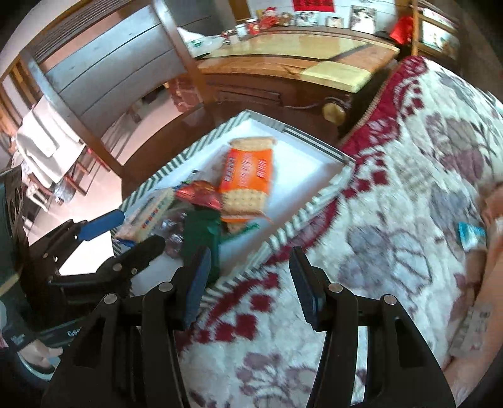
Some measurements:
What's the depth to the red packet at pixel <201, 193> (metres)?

0.201 m

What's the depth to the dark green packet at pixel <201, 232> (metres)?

0.210 m

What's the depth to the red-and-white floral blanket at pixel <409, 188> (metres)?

0.214 m

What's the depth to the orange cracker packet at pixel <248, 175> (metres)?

0.221 m

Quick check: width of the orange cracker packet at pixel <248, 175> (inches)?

2.4 in

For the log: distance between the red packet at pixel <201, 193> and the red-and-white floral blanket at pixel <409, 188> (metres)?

0.288 m

